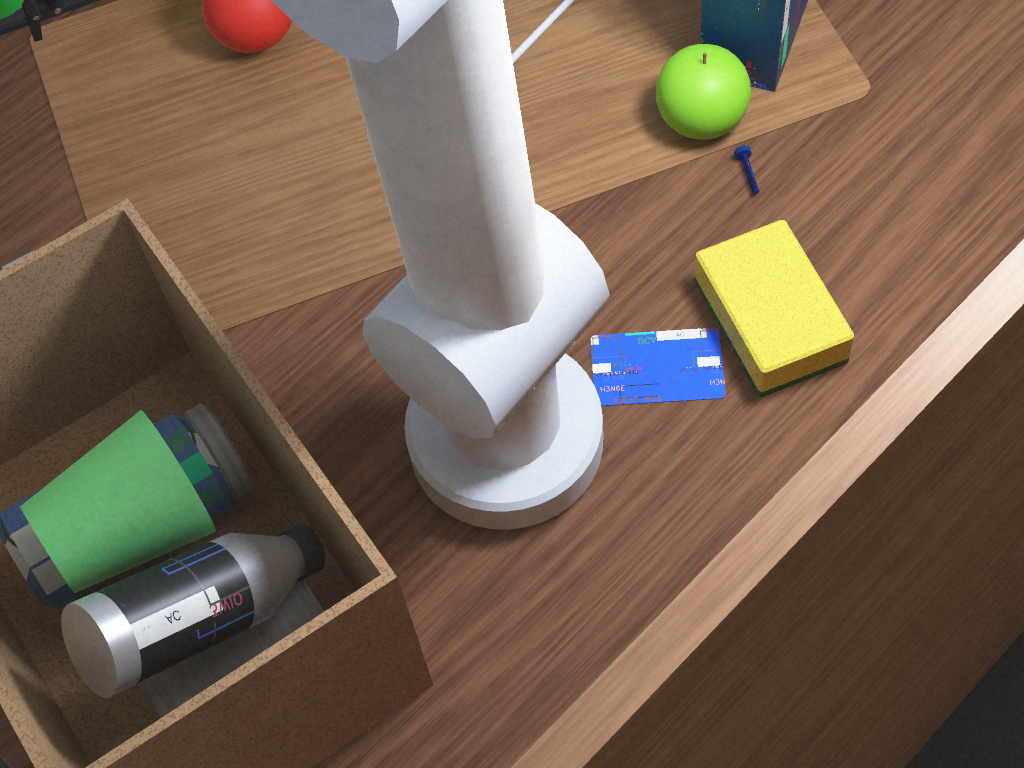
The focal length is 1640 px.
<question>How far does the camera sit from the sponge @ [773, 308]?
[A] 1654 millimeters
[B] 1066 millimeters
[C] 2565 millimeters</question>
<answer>B</answer>
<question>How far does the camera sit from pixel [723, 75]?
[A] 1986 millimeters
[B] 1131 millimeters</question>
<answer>B</answer>
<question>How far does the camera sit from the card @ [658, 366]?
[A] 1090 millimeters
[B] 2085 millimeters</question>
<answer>A</answer>
